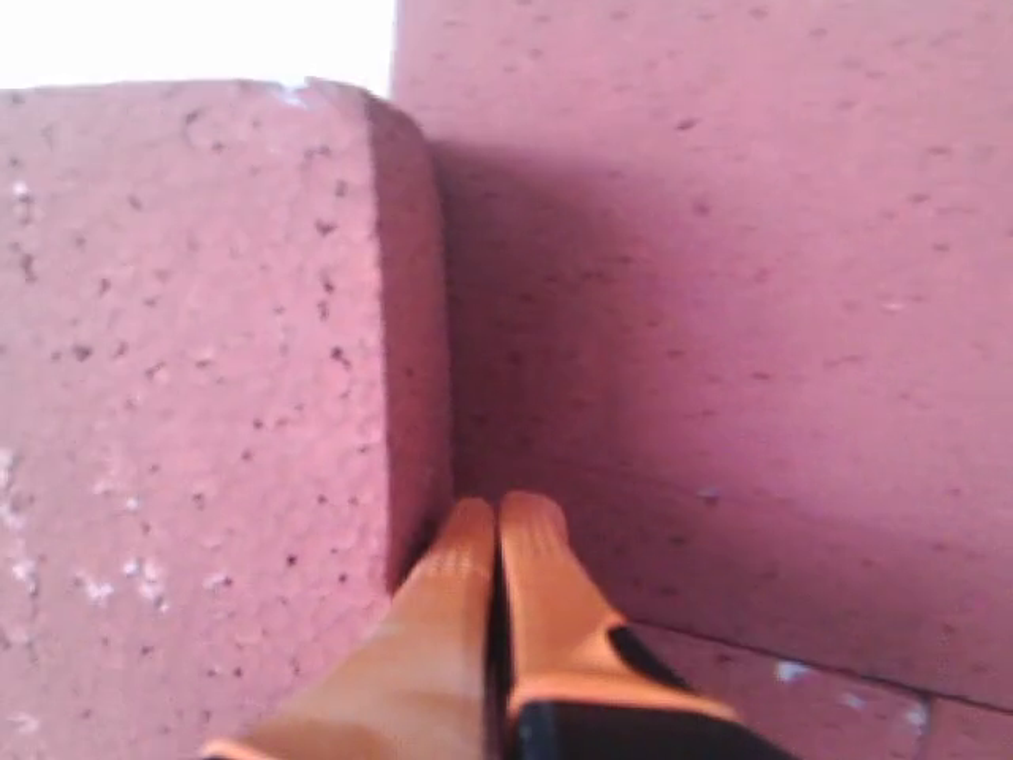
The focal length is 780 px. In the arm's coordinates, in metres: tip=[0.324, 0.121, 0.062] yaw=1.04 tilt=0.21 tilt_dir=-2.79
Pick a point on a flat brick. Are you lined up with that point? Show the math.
Flat brick: pixel (728, 317)
Spot straight below the gripper: (523, 483)
Offset right in the image ≈ 0.035 m
Offset up in the image ≈ 0.032 m
Image right, in the arm's axes = (cos(yaw), sin(yaw)) = (cos(1.04), sin(1.04)) = (0.506, 0.862)
Image up, in the arm's axes = (-sin(yaw), cos(yaw)) = (-0.862, 0.506)
Move = offset right × image right + offset up × image up = 0.035 × (0.506, 0.862) + 0.032 × (-0.862, 0.506) = (-0.010, 0.046) m
Goal = tip + move = (0.324, 0.121) + (-0.010, 0.046) = (0.314, 0.167) m
Distance to move = √((-0.010)² + 0.046²) = 0.047 m
Lined up (within 0.02 m)? 0.047 ≥ 0.02, so no
